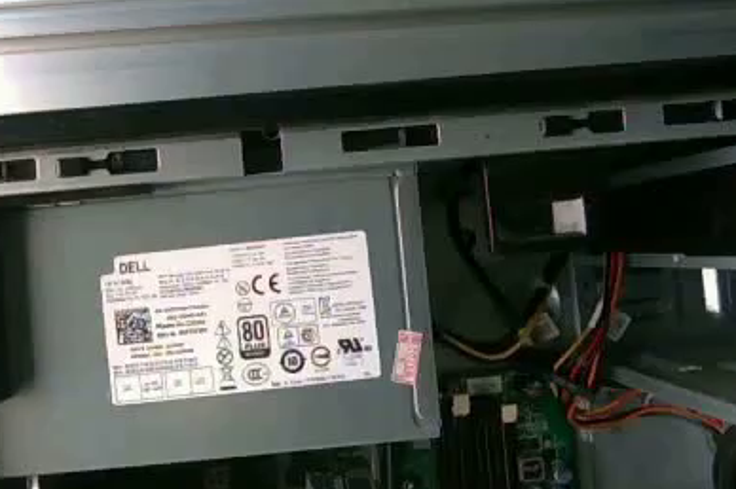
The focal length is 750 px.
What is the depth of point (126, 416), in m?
0.214
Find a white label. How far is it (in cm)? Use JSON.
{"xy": [253, 315], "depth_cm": 21.6}
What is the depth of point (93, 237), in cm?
21.5
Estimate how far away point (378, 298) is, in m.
0.216
